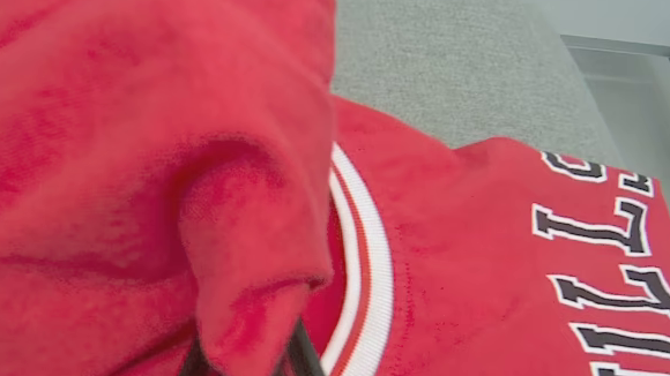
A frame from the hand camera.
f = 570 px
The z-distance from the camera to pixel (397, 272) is 20.0 cm.
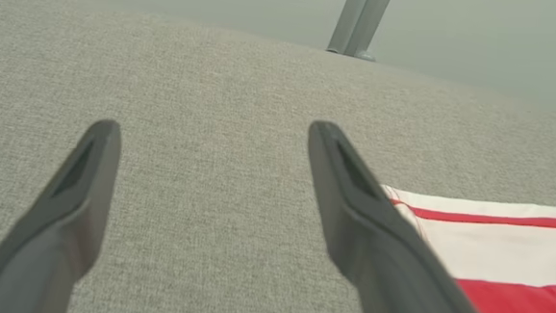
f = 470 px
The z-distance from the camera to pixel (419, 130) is 36.2 cm.
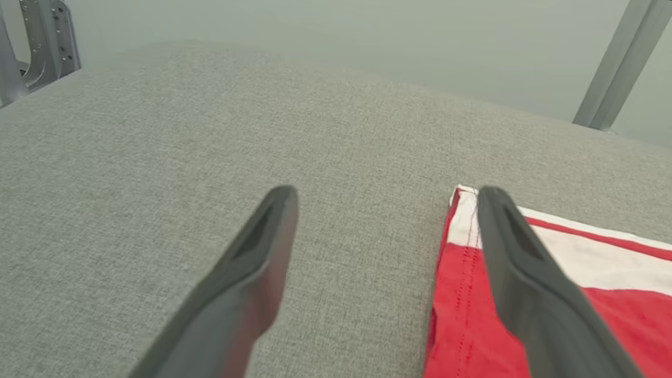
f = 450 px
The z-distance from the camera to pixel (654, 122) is 66.4 cm.
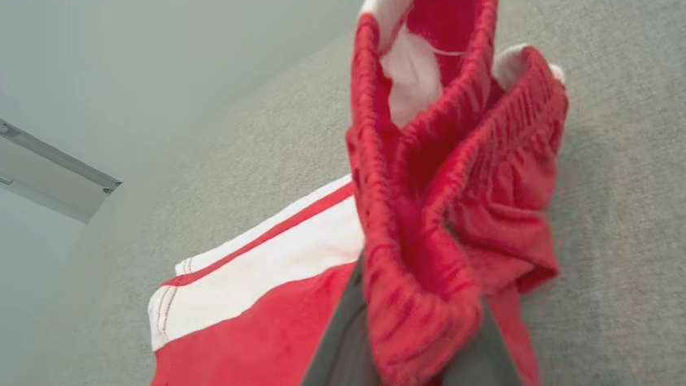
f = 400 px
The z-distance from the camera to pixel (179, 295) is 31.0 cm.
